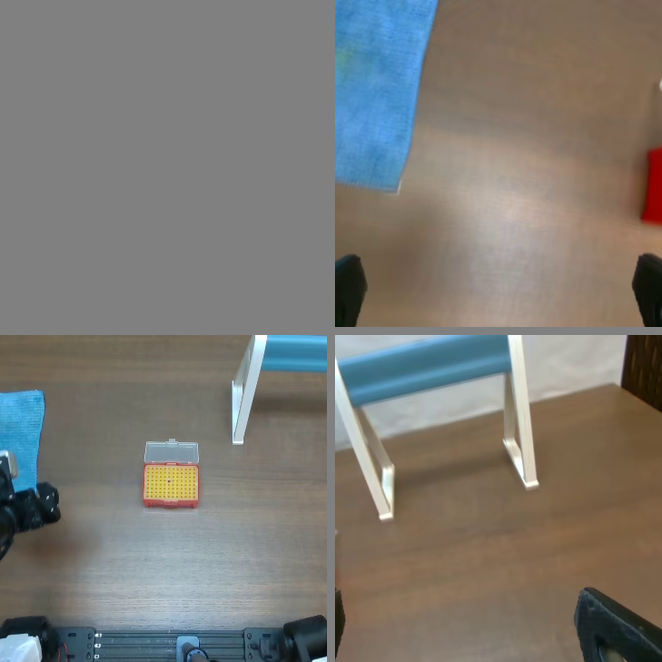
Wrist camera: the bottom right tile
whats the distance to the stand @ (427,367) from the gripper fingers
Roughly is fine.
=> 17 inches
